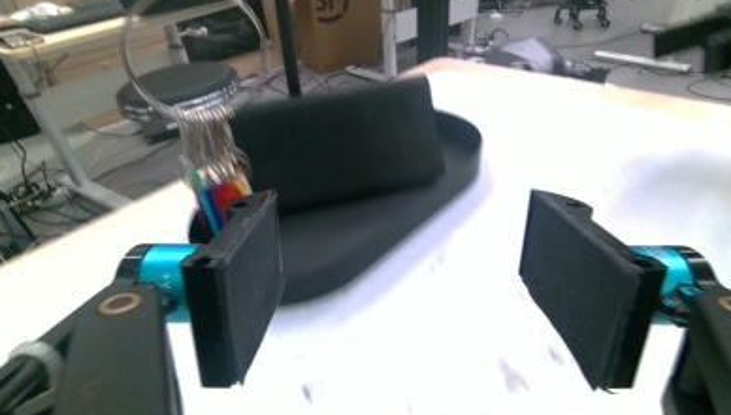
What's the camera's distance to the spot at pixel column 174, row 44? Estimated at 5.6 ft.
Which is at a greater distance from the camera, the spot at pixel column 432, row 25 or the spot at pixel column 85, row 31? The spot at pixel column 432, row 25 is farther.
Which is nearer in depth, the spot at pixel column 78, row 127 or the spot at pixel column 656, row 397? The spot at pixel column 656, row 397 is the nearer one.
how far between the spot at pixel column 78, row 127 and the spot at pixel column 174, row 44 Estimated: 2.8 ft.
